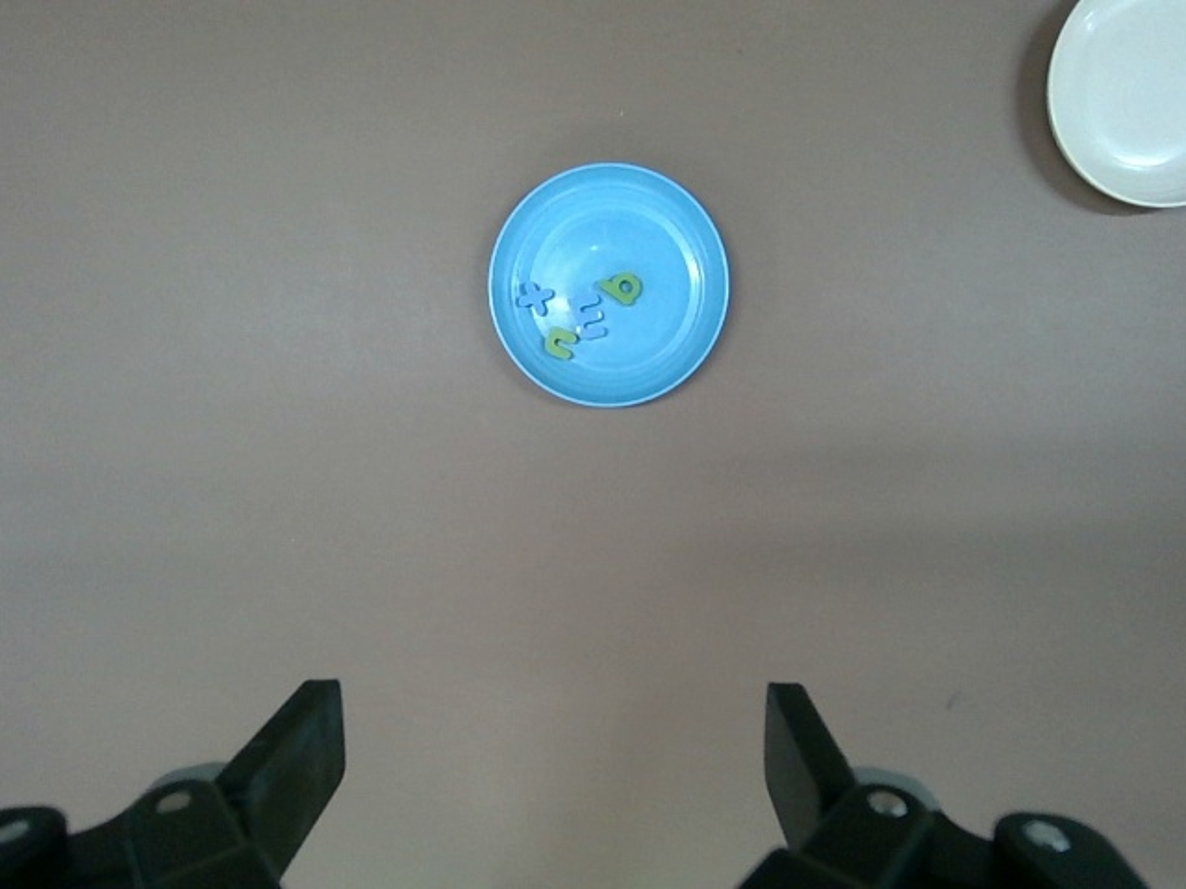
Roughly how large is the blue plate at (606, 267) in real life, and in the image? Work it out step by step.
Physical size ~ 20.0 cm
Edges: (608, 163), (608, 406)
Size in the image = 406 - 163 = 243 px
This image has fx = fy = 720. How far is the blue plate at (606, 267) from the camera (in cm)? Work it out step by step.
Depth = focal length * physical size / size in the image = 720 * 20.0 / 243 = 59.3 cm
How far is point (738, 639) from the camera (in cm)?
65.2
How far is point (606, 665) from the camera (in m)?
0.657
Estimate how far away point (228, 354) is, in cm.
63.0
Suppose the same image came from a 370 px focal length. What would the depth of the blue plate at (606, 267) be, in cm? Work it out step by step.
Depth = focal length * physical size / size in the image = 370 * 20.0 / 243 = 30.5 cm
